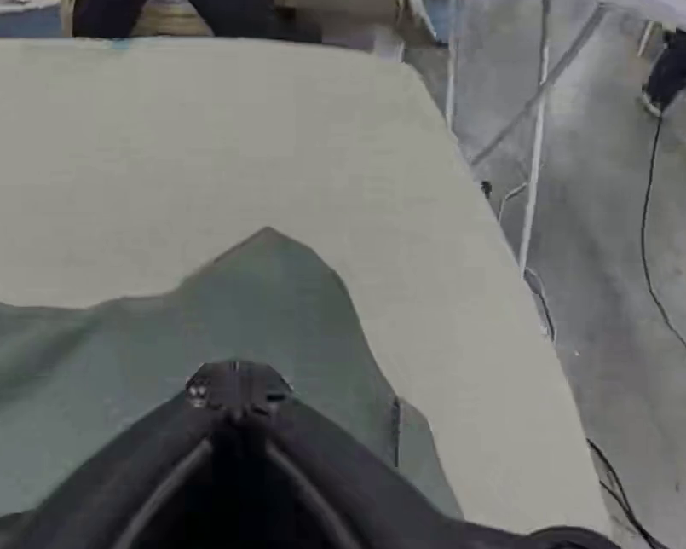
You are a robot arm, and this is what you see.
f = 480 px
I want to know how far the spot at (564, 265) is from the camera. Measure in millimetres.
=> 1259 millimetres
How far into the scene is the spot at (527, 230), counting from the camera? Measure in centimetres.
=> 97.1 centimetres
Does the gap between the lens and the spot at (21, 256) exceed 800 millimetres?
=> No
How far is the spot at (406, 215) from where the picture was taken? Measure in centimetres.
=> 45.4 centimetres
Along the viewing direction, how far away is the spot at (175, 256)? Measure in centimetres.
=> 37.0 centimetres
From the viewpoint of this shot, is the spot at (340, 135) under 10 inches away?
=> No
